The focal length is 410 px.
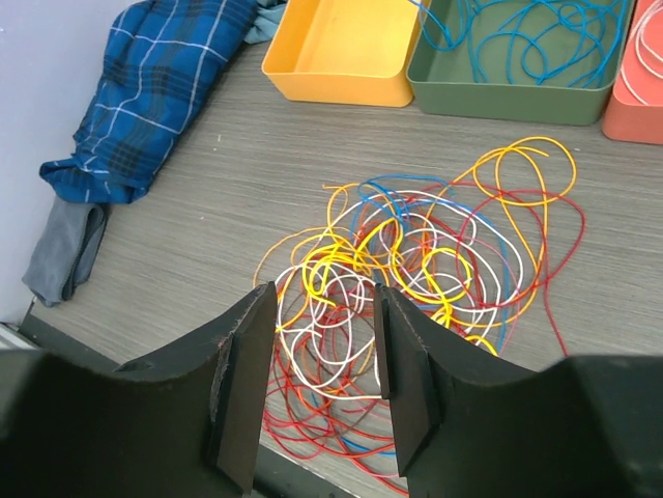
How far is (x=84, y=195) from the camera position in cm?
58.2

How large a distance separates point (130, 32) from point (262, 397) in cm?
67.8

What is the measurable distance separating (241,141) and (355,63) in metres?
0.181

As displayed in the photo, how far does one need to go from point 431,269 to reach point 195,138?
0.396 metres

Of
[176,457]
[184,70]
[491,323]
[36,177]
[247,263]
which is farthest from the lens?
[36,177]

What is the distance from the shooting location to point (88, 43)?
68.1 cm

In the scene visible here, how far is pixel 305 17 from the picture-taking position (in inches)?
21.10

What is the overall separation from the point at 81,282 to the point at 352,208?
1.415ft

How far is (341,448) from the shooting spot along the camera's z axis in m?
0.386

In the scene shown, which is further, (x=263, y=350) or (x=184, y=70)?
(x=184, y=70)

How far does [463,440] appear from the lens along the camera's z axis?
0.196ft

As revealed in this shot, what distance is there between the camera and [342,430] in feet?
1.279

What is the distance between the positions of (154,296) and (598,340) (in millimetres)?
498

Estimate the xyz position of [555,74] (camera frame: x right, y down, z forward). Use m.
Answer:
(0.224, -0.175, 0.403)

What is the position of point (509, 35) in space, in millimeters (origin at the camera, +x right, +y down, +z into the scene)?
(191, -231, 437)

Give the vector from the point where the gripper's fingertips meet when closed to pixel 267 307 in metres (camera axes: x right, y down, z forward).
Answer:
(-0.018, 0.001, -0.020)

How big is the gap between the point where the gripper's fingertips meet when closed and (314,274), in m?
0.297

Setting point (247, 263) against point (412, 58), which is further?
point (247, 263)

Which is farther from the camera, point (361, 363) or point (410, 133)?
point (410, 133)

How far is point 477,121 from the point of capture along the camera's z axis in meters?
0.425

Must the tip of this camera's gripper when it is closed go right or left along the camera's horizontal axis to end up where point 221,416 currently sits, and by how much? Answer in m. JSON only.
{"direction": "left", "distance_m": 0.019}

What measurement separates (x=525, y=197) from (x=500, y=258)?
0.212 feet

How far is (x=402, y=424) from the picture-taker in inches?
4.07

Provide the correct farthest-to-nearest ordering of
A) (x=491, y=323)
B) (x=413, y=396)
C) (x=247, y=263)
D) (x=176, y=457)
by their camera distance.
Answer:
1. (x=247, y=263)
2. (x=491, y=323)
3. (x=413, y=396)
4. (x=176, y=457)

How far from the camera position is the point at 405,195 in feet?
1.410

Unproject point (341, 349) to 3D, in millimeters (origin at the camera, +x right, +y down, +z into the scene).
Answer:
(8, 102, 413)

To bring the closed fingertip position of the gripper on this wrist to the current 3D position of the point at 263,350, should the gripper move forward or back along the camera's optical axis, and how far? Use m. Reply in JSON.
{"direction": "back", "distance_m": 0.025}
